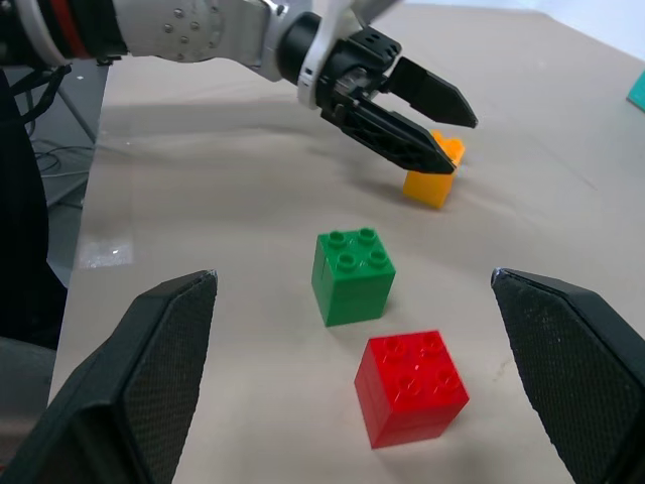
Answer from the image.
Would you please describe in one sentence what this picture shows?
A robot arm with a black gripper reaches towards an orange-yellow toy block on a pale table, with a green block and a red block nearer the camera, between two dark gripper fingers.

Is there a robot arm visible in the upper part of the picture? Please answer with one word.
Yes

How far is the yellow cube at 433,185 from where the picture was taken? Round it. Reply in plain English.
Seen from the camera, the yellow cube at 433,185 lies at a depth of 10 inches.

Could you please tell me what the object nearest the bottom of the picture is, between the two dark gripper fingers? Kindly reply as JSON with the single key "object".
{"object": "red toy building block"}

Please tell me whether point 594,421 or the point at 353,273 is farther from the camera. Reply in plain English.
Comparing how far point 594,421 and the point at 353,273 are from the camera, the farther is the point at 353,273.

